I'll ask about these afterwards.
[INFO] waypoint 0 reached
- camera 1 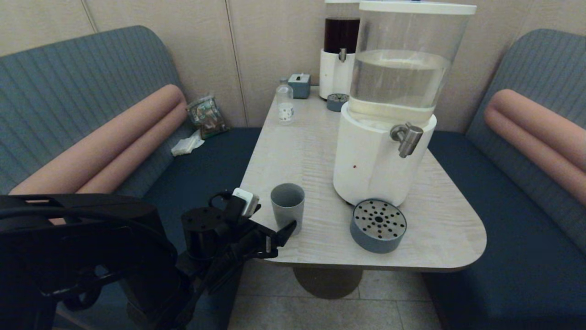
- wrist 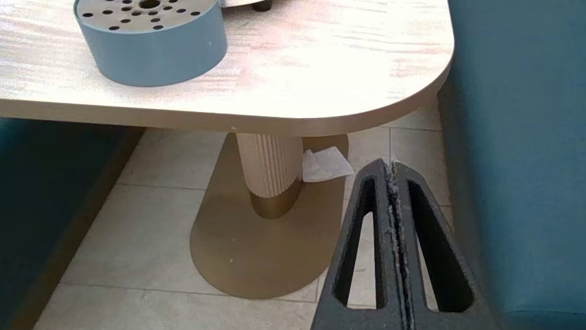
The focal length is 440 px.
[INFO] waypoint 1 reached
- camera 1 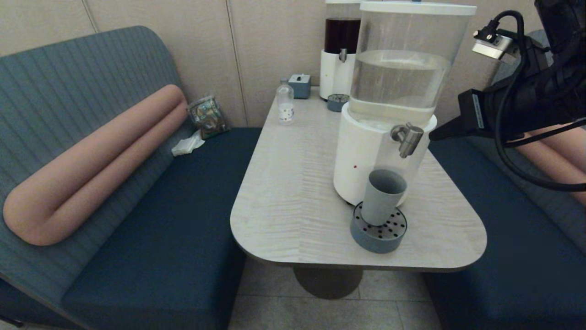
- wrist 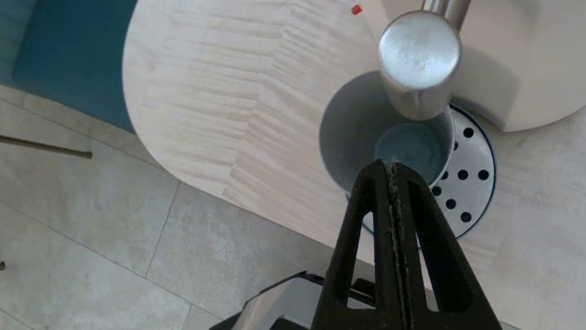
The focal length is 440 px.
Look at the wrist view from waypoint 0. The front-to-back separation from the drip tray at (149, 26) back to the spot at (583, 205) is 240 millimeters.
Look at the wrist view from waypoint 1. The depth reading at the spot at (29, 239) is 1634 millimeters.
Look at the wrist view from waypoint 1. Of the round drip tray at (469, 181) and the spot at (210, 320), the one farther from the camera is the spot at (210, 320).
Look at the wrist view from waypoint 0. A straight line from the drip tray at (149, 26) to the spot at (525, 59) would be 822 millimeters long.
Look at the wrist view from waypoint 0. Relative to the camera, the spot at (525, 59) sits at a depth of 907 millimeters.
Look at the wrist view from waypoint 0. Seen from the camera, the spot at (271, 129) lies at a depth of 369 millimeters.
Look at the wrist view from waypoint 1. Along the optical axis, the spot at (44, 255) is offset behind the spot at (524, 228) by 1260 millimeters.
